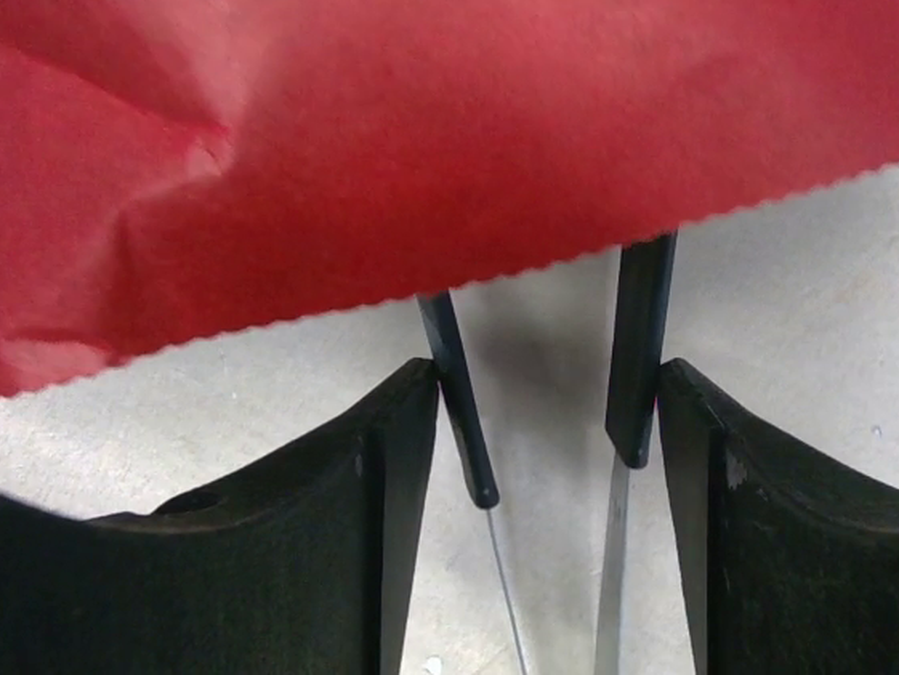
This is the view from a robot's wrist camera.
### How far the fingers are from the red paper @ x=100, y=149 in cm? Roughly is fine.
10 cm.

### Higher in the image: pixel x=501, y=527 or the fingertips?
The fingertips.

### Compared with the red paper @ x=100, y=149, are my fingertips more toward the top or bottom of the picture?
Bottom.

